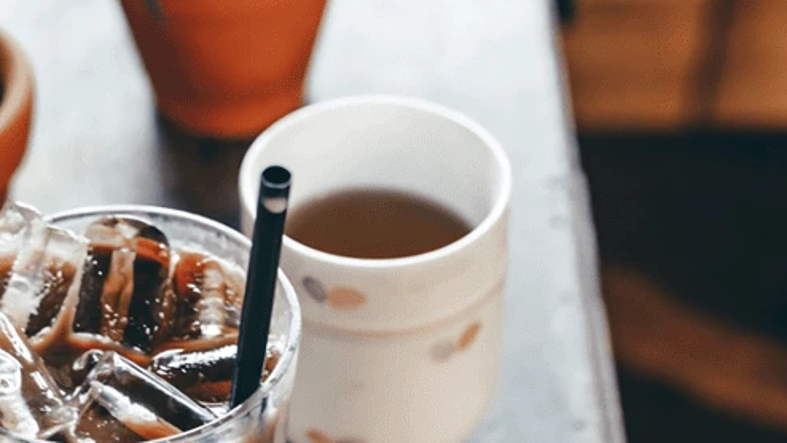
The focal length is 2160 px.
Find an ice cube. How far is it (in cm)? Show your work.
Location: (128, 403)
Edges: (78, 391), (212, 419)
Apparent size = sqrt((212 - 78)^2 + (419 - 391)^2) = 137 px
True size ≈ 3.2 cm
Distance from the camera = focal length * true size / apparent size = 2160 * 3.2 / 137 = 50.5 cm
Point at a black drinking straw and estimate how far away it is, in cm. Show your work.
Location: (260, 281)
Edges: (238, 405), (279, 166)
Apparent size = sqrt((279 - 238)^2 + (405 - 166)^2) = 242 px
True size ≈ 5.4 cm
Distance from the camera = focal length * true size / apparent size = 2160 * 5.4 / 242 = 48.2 cm
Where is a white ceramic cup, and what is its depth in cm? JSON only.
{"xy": [391, 309], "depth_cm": 55.4}
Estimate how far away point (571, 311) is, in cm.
66.6
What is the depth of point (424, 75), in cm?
76.1
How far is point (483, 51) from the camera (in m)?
0.774
